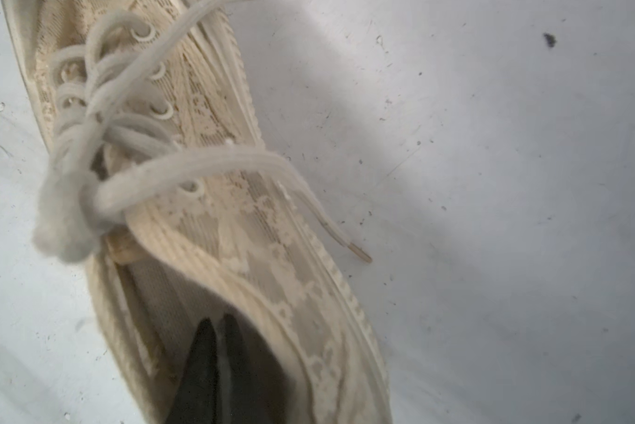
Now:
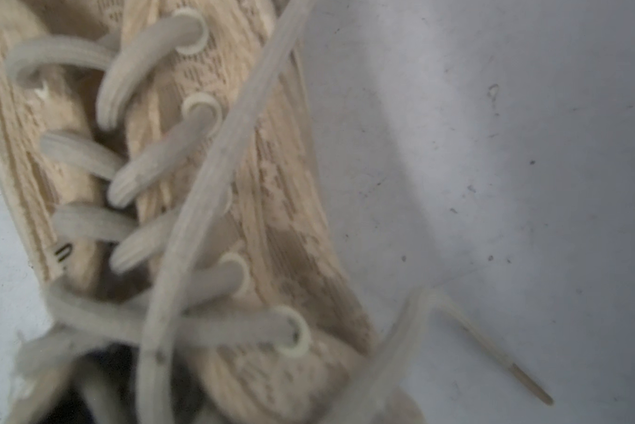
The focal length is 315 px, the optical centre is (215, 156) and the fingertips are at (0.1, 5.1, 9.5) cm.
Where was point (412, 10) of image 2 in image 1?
[315, 11]
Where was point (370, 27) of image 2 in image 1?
[292, 26]
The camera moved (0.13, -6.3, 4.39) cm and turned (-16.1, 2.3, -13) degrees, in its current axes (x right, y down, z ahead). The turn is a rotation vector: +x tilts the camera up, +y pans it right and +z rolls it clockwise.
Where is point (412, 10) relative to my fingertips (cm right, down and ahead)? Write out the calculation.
Match in image 1: (315, 11)
Lens distortion: small, but non-square pixels can throw off triangulation
Depth by eye ≈ 11.4 cm
Right of the camera ≈ 7.2 cm
Down from the camera ≈ -4.9 cm
From the fingertips = (right, down, depth) − fingertips = (7.2, -4.9, 11.4) − (0.1, 5.1, 9.5) = (7.1, -10.0, 1.9) cm
If I closed now, would that point be between the fingertips? no
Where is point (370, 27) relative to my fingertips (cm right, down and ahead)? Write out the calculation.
Match in image 1: (292, 26)
Lens distortion: small, but non-square pixels can throw off triangulation
Depth by eye ≈ 11.6 cm
Right of the camera ≈ 5.7 cm
Down from the camera ≈ -4.5 cm
From the fingertips = (right, down, depth) − fingertips = (5.7, -4.5, 11.6) − (0.1, 5.1, 9.5) = (5.6, -9.6, 2.1) cm
If I closed now, would that point be between the fingertips? no
